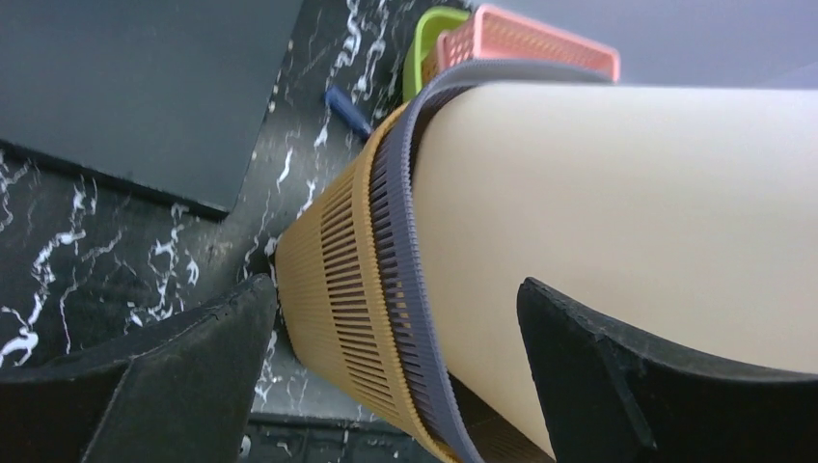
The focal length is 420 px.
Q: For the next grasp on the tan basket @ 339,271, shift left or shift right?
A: left
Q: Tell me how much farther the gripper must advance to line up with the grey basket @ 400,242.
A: roughly 0.053 m
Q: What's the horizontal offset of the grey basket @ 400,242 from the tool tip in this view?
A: 0.002 m right
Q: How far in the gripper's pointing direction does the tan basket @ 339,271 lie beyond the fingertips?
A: roughly 0.084 m
